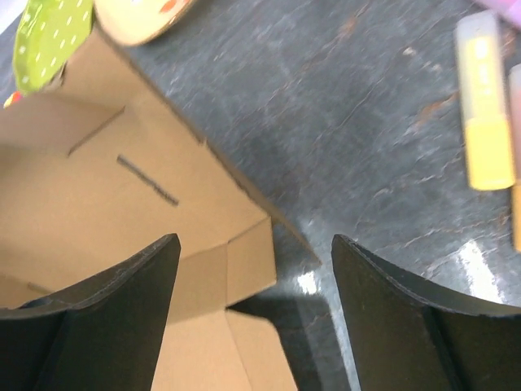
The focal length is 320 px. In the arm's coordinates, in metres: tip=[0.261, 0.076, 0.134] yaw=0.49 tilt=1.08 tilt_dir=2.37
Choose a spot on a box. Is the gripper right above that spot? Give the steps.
Box: pixel (106, 171)
Where the gripper would land: (330, 239)
Error right in the picture ~ -0.129 m
Error up in the picture ~ 0.049 m
Picture right, in the arm's axes = (cos(yaw), sin(yaw)) = (cos(0.49), sin(0.49)) = (0.882, 0.471)
Picture up, in the arm's axes = (-sin(yaw), cos(yaw)) = (-0.471, 0.882)
Move = error right * picture right + error up * picture up = -0.129 * (0.882, 0.471) + 0.049 * (-0.471, 0.882) = (-0.137, -0.018) m
Target = tip + move = (0.261, 0.076) + (-0.137, -0.018) = (0.124, 0.058) m
Distance to move = sqrt((-0.137)**2 + (-0.018)**2) = 0.138 m
Lined up (within 0.02 m)? 0.138 >= 0.02, so no
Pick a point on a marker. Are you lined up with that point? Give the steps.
Marker: pixel (487, 134)
Where the gripper would land: (330, 239)
Error right in the picture ~ 0.107 m
Error up in the picture ~ 0.065 m
Picture right, in the arm's axes = (cos(yaw), sin(yaw)) = (cos(0.49), sin(0.49)) = (0.882, 0.471)
Picture up, in the arm's axes = (-sin(yaw), cos(yaw)) = (-0.471, 0.882)
Move = error right * picture right + error up * picture up = 0.107 * (0.882, 0.471) + 0.065 * (-0.471, 0.882) = (0.064, 0.108) m
Target = tip + move = (0.261, 0.076) + (0.064, 0.108) = (0.325, 0.184) m
Distance to move = sqrt(0.064**2 + 0.108**2) = 0.126 m
Lined up (within 0.02 m)? 0.126 >= 0.02, so no
